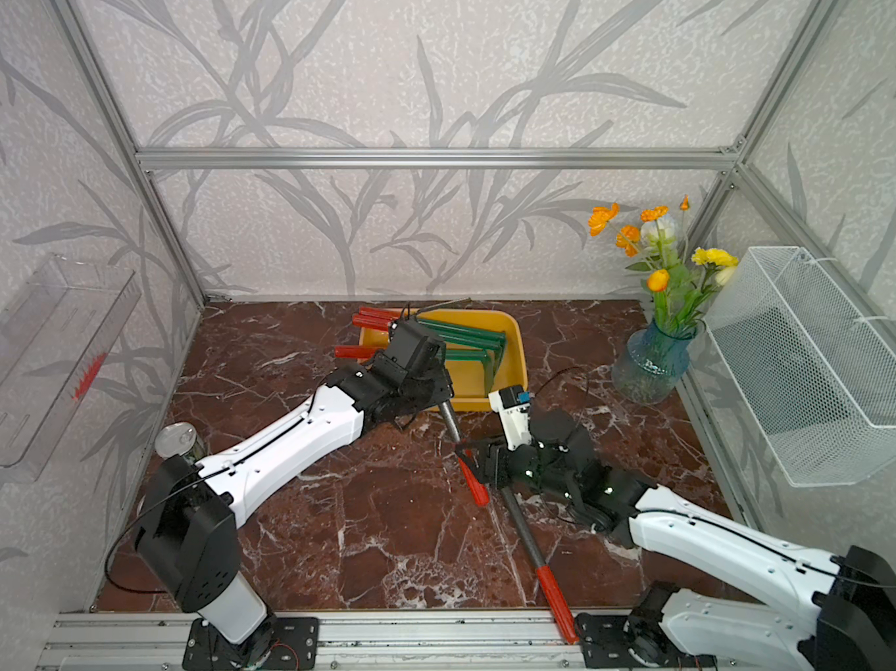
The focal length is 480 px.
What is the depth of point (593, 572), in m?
0.824
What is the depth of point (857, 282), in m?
0.740
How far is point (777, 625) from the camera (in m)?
0.511
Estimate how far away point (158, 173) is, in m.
0.995
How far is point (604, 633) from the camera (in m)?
0.755
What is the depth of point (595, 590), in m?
0.807
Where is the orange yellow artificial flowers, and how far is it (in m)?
(677, 283), 0.891 m
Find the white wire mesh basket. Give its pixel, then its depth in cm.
(770, 338), 99.1 cm
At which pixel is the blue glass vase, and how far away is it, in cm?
(659, 349), 93.2 cm
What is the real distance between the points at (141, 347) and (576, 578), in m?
0.956
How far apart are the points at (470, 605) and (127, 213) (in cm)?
97.6
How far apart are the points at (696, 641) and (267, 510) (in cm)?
68.6
